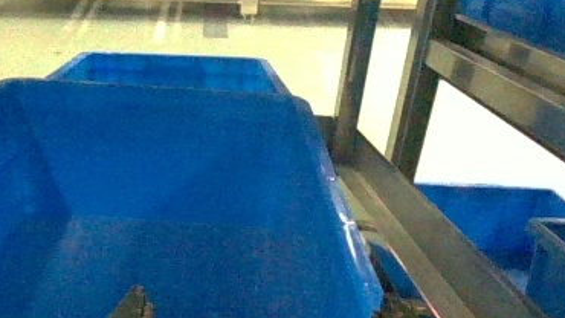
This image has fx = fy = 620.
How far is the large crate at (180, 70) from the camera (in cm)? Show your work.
True size ≈ 33.0 cm
Edge pixels: (68, 64), (279, 77)
Apparent size = √((279 − 68)² + (77 − 64)²) = 211 px
Distance from the camera = focal length × true size ÷ apparent size = 620 × 33.0 ÷ 211 = 97.0 cm
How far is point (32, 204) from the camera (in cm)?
69.5
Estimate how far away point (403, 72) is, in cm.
104.3
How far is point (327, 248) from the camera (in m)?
0.429
